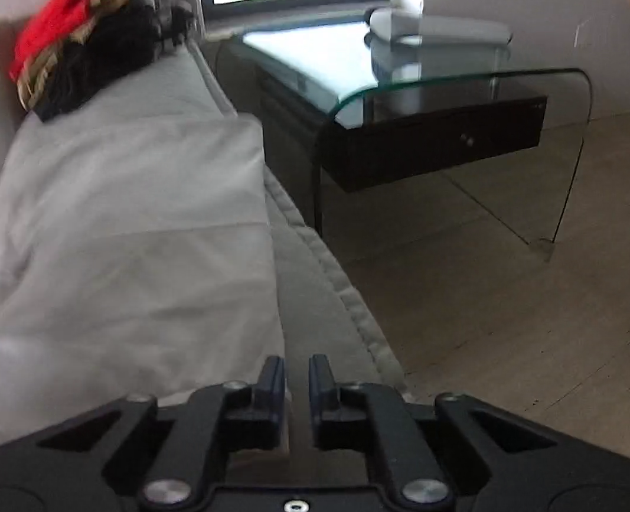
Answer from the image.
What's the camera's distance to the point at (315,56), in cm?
61 centimetres
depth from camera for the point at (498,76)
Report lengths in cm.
54 centimetres
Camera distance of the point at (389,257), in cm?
88 centimetres
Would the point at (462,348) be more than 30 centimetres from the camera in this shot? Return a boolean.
true
